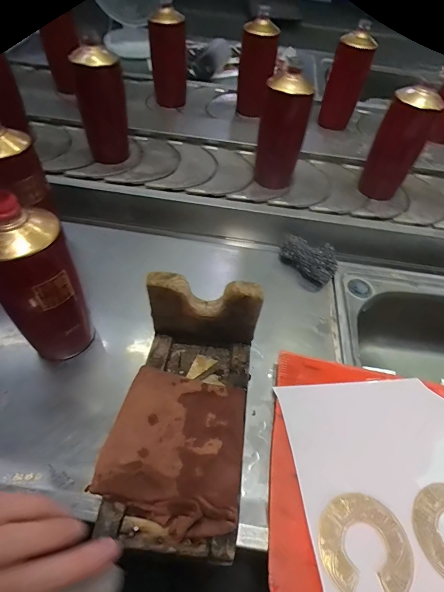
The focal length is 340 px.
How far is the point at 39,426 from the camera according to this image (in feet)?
1.196

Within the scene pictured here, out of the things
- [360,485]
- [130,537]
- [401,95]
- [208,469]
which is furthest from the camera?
[401,95]

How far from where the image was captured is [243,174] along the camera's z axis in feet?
2.305

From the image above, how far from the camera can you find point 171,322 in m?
0.387

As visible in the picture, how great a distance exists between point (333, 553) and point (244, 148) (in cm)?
71.6

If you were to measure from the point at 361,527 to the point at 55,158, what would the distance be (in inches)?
29.00

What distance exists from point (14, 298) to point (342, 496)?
36.8cm

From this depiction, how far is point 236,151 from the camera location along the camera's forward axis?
2.448ft

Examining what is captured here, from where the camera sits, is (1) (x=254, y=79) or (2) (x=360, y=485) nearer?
(2) (x=360, y=485)

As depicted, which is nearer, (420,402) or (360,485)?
(360,485)

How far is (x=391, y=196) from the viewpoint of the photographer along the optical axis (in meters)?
0.662

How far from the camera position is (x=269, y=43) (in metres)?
0.734

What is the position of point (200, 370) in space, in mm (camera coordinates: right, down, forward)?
(-25, 87, 402)

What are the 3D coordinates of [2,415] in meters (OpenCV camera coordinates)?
(-0.234, 0.127, 0.365)

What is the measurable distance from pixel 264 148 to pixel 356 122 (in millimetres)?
399

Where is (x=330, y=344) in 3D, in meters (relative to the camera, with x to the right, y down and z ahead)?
(0.150, 0.066, 0.472)

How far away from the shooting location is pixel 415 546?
315 millimetres

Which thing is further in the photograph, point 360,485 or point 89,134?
point 89,134

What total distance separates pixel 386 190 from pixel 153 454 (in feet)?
2.003

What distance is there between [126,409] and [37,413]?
118 mm

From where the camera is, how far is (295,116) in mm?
576

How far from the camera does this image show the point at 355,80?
76.7 centimetres

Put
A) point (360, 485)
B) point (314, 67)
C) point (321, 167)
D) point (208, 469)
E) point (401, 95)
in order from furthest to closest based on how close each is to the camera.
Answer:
point (314, 67), point (321, 167), point (401, 95), point (360, 485), point (208, 469)
